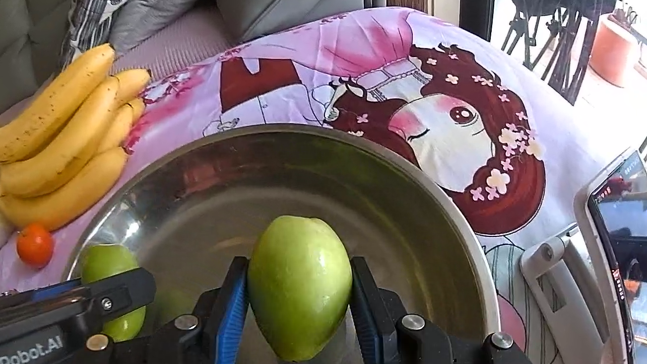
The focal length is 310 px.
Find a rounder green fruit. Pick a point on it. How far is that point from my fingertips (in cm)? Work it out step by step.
Where the fingertips would meet: pixel (297, 268), depth: about 12.9 cm
Rounder green fruit: pixel (299, 267), depth: about 9.7 cm
Ahead = object depth - fingertip depth = 9.7 - 12.9 = -3.2 cm
Right of the fingertips: about 0.0 cm
Down from the fingertips: about -0.9 cm
Straight-line distance = sqrt(ahead^2 + right^2 + down^2) = sqrt((-3.2)^2 + 0.0^2 + (-0.9)^2) = 3.3 cm
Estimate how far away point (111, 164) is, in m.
0.245
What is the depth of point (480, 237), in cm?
14.5
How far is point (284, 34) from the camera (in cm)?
36.2
